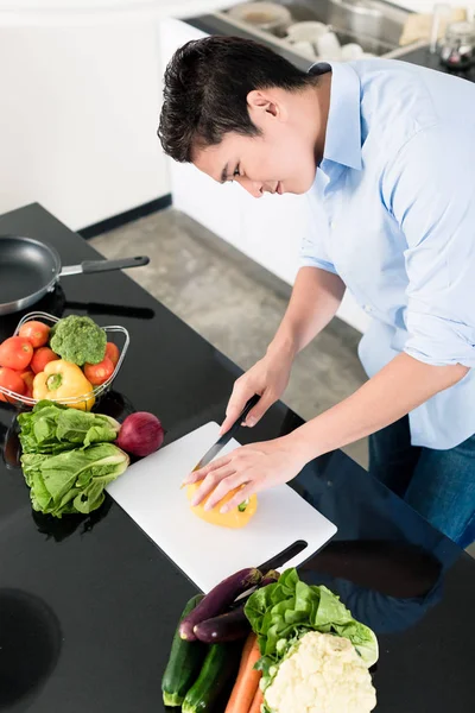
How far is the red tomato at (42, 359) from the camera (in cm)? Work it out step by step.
Endpoints: (31, 369), (53, 351)
True span ≈ 5.8 cm
Apparent span = sqrt((53 - 31)^2 + (369 - 351)^2) = 28 px
Focal length ≈ 760 px
Distance from the camera = focal length * true span / apparent span = 760 * 5.8 / 28 = 157.4 cm
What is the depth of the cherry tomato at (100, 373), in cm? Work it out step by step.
Endpoints: (86, 377), (114, 366)
True span ≈ 6.0 cm
Apparent span = sqrt((114 - 86)^2 + (377 - 366)^2) = 30 px
Distance from the camera = focal length * true span / apparent span = 760 * 6.0 / 30 = 152.0 cm
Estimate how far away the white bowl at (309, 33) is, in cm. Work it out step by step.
Endpoints: (286, 31), (326, 31)
True span ≈ 16.1 cm
Apparent span = 326 - 286 = 40 px
Distance from the camera = focal length * true span / apparent span = 760 * 16.1 / 40 = 305.9 cm
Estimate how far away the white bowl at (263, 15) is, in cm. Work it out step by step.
Endpoints: (227, 10), (292, 23)
True span ≈ 27.3 cm
Apparent span = sqrt((292 - 227)^2 + (23 - 10)^2) = 66 px
Distance from the camera = focal length * true span / apparent span = 760 * 27.3 / 66 = 314.4 cm
